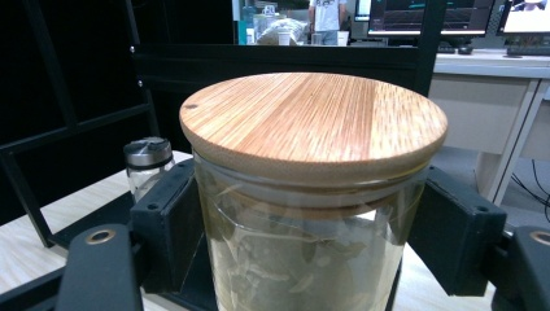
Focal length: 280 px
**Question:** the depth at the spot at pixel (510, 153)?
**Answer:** 1.256 meters

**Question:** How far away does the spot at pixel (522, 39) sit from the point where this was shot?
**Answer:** 1.422 meters

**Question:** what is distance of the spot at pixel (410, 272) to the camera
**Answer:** 0.312 meters

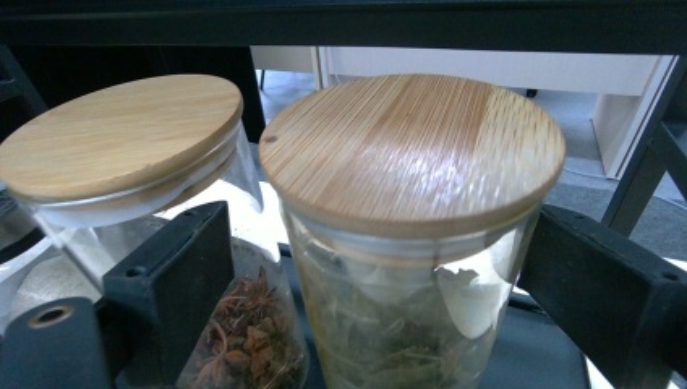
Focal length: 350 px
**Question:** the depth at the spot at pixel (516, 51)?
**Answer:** 0.133 meters

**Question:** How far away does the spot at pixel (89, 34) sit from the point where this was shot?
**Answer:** 0.198 meters

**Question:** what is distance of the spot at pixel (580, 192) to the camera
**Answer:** 1.306 meters

